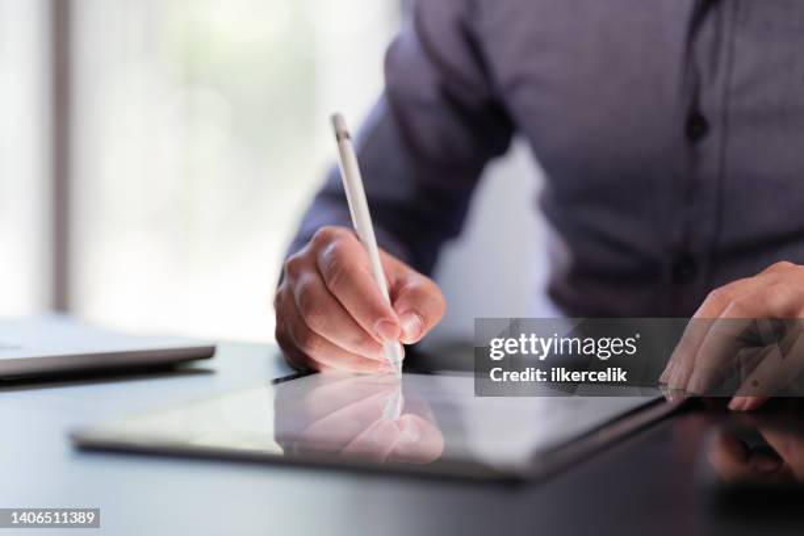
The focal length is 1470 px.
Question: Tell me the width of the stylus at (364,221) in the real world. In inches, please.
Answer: 0.4 inches

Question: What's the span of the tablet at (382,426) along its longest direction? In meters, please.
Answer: 0.272 meters

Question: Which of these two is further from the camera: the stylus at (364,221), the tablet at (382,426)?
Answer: the stylus

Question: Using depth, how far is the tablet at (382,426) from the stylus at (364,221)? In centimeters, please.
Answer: 20.5 centimeters

